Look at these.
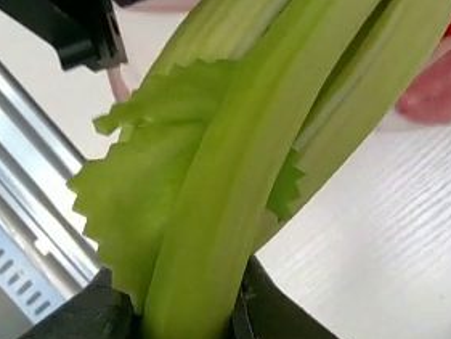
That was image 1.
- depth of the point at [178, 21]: 42.4 cm.
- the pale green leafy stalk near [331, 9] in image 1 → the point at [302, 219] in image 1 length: 33.3 cm.
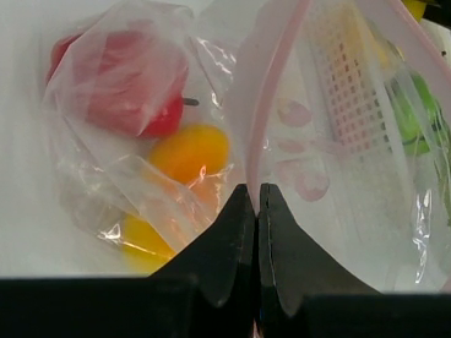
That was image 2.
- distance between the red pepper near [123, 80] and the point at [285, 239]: 26.8 cm.
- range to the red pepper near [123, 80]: 34.1 cm.
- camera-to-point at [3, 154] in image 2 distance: 32.5 cm.
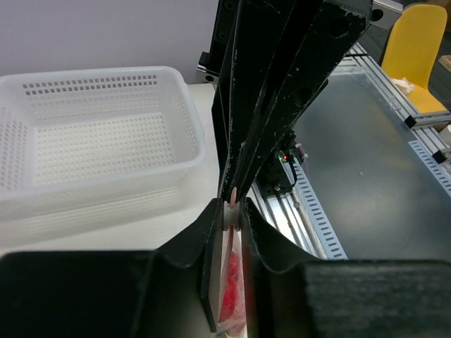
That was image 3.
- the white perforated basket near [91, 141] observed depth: 57.3 cm.
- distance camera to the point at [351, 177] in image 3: 63.6 cm.
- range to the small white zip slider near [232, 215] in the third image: 14.9 cm.
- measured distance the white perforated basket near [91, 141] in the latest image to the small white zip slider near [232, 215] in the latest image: 52.0 cm.
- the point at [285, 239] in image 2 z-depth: 9.8 cm.
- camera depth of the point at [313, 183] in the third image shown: 61.0 cm.
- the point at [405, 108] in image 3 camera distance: 81.3 cm.
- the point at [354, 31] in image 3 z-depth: 10.9 cm.
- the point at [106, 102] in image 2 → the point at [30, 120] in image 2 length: 5.3 cm.
